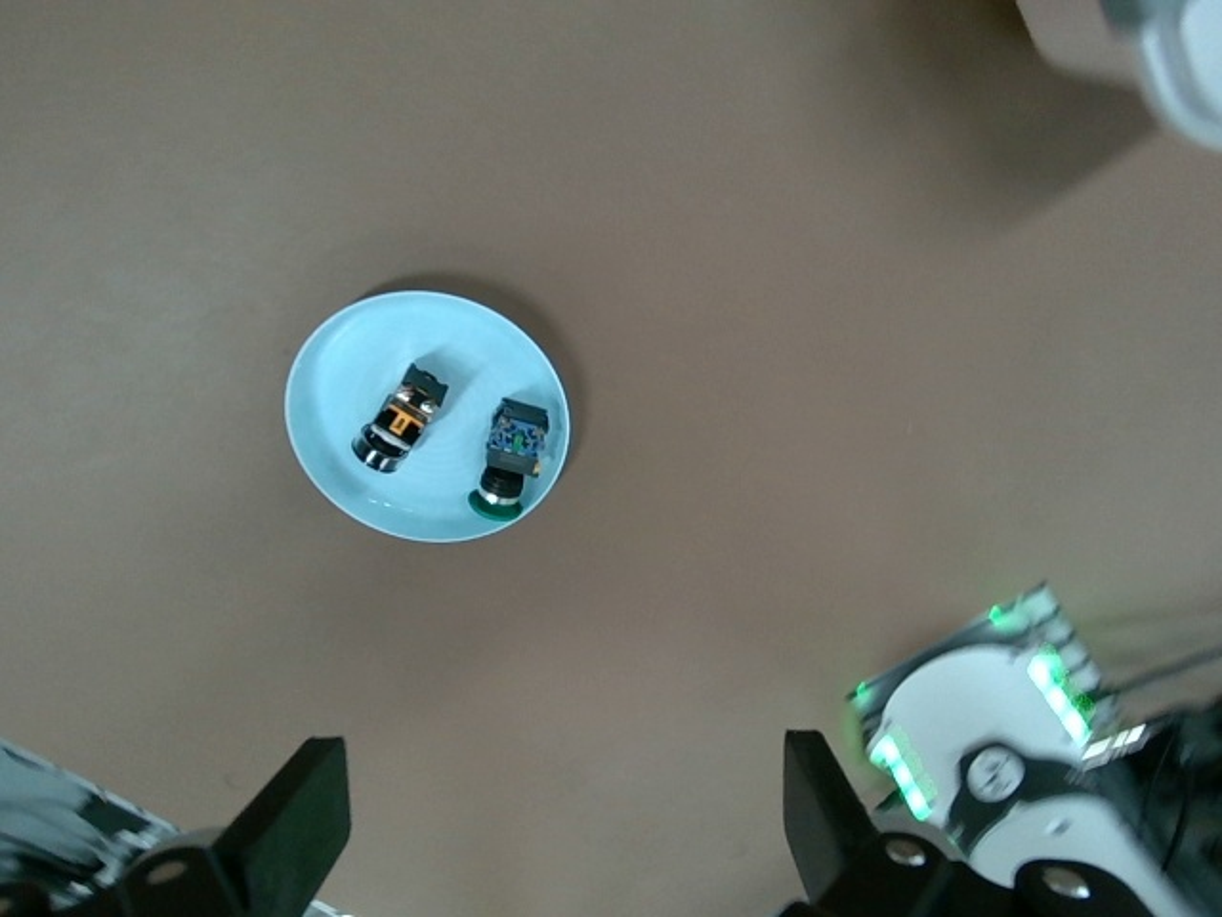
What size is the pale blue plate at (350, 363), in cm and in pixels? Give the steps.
Real size ≈ 18.4 cm
Edge pixels: (301, 353), (554, 480)
Size in the image = √((554 − 301)² + (480 − 353)²) = 283 px
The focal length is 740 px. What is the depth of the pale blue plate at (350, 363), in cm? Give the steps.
Depth = focal length × real size ÷ size in the image = 740 × 18.4 ÷ 283 = 48.1 cm
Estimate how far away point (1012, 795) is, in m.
0.54
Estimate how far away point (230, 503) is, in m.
0.54
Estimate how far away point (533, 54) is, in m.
0.41
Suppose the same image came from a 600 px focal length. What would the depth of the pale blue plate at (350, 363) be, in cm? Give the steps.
Depth = focal length × real size ÷ size in the image = 600 × 18.4 ÷ 283 = 39.0 cm
